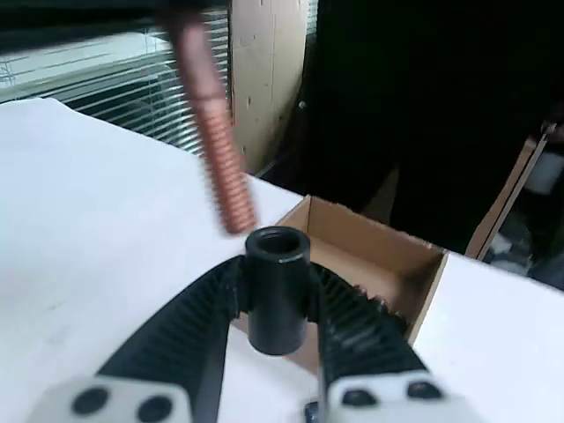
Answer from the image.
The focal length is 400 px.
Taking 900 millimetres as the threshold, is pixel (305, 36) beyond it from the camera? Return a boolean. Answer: true
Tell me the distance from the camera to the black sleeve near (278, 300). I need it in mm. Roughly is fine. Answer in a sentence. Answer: It's 127 millimetres away.
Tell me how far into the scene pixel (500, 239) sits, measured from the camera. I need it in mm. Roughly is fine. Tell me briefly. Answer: Close to 1540 millimetres.
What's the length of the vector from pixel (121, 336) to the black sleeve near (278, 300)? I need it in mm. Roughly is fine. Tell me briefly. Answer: Close to 241 millimetres.
